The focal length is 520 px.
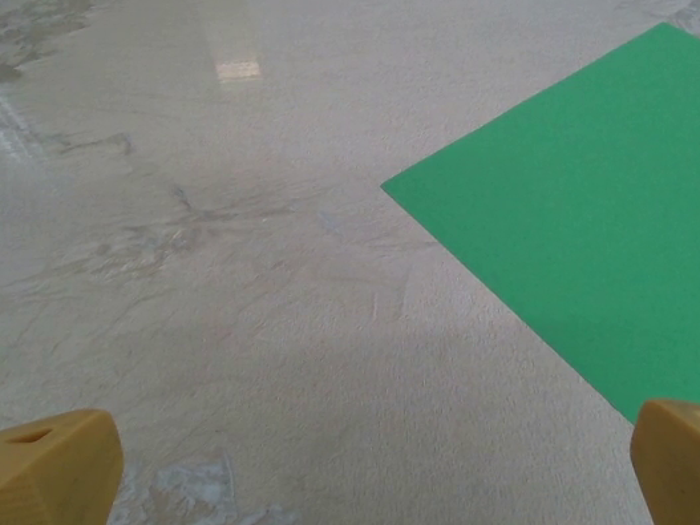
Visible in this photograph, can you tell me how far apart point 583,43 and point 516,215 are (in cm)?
13.0

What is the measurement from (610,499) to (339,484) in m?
0.075

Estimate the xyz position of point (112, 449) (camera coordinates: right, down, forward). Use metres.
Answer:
(-0.043, 0.034, 0.096)

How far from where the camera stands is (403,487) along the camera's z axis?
0.148 metres

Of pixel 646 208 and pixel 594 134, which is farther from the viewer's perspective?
pixel 594 134

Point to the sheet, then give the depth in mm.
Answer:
(624, 227), 193 mm

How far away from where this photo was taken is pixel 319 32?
28.3 cm

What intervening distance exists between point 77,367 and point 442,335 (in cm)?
12.3

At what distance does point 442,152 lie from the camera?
0.732ft

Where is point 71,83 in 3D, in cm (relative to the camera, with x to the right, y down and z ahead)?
(-14.7, -9.4, 27.1)

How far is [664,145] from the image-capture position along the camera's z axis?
217 millimetres

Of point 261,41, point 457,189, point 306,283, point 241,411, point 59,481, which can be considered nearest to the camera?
point 59,481

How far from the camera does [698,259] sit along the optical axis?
0.183m

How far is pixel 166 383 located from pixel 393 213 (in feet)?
0.336

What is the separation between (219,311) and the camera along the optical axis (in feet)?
0.608

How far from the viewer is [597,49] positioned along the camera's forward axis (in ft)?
0.851

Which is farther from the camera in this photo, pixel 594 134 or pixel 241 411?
pixel 594 134

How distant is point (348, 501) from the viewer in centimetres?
14.7
